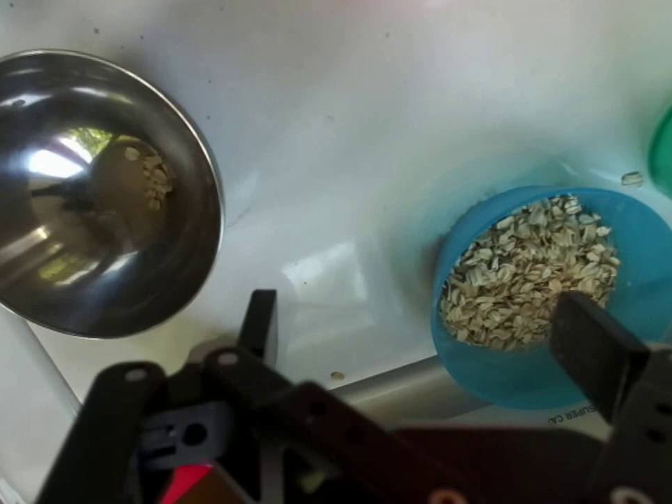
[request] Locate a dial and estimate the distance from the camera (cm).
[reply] not in this picture
[request] What's the camera's distance to the spot at 583,106 (cm)? Digits only.
[reply] 25.9
[request] Give me the depth of the spot at 547,480. [cm] Digits only.
[reply] 8.4
[request] Let me check the distance from the steel bowl at 59,210 to the spot at 12,134. [cm] Digits only.
[reply] 4.5
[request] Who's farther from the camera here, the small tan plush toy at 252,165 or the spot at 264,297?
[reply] can't see any small tan plush toy
